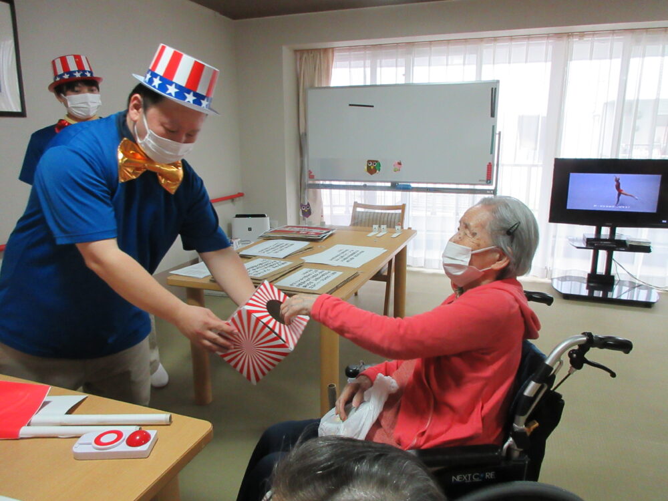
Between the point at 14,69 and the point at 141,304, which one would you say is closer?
the point at 141,304

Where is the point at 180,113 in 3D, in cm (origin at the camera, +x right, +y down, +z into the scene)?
(-37, -33, 113)

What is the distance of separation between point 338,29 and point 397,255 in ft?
7.61

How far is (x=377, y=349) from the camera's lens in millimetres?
1132

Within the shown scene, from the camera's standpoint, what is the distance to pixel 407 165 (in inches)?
173

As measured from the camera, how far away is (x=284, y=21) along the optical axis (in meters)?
4.39

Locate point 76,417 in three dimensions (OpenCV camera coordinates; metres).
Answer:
(-0.50, 0.32, 0.91)

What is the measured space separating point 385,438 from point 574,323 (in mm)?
2680

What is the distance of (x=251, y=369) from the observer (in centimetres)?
123

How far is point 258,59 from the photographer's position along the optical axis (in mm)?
4582

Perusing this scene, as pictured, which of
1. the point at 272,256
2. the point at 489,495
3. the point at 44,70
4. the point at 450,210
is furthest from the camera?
the point at 450,210

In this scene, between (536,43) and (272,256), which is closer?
(272,256)

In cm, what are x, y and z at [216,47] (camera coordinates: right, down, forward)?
(-110, -190, 434)

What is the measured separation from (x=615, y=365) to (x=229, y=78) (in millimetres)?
4021

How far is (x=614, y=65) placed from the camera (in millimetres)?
3908

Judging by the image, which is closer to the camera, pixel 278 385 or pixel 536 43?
pixel 278 385

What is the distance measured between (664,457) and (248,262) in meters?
1.98

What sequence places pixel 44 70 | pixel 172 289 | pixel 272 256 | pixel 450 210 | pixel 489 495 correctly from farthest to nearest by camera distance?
pixel 450 210 → pixel 172 289 → pixel 44 70 → pixel 272 256 → pixel 489 495

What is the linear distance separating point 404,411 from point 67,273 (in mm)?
921

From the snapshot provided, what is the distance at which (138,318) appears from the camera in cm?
134

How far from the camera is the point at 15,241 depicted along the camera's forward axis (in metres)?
1.17

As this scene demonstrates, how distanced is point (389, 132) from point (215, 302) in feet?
7.25

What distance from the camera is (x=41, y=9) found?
2678 millimetres
